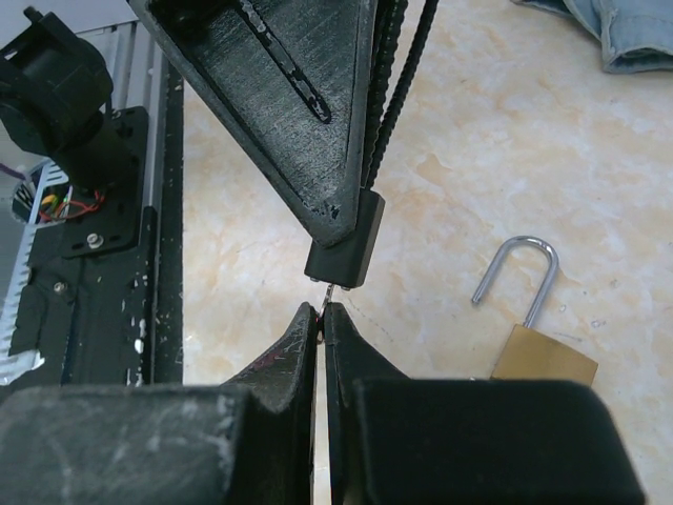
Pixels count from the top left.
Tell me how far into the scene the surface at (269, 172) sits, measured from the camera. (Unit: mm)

117

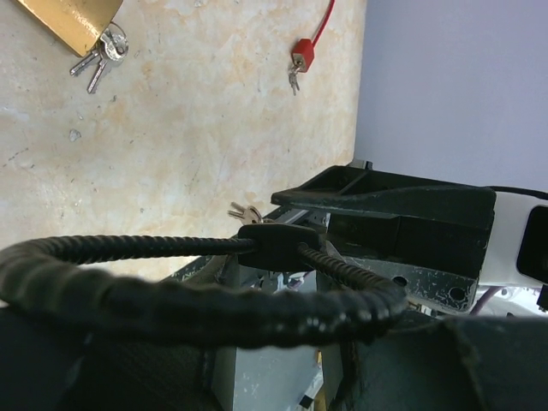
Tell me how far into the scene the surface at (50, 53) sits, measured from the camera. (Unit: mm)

221

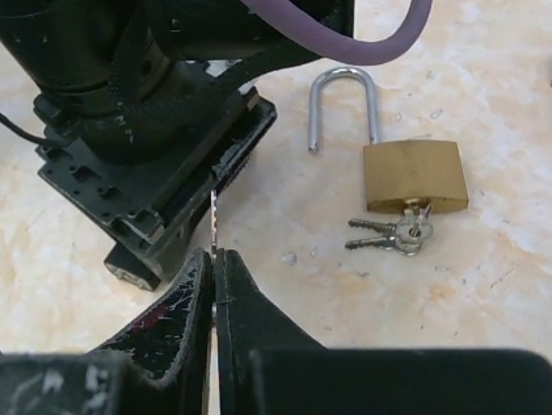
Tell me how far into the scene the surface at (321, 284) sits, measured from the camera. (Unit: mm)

297

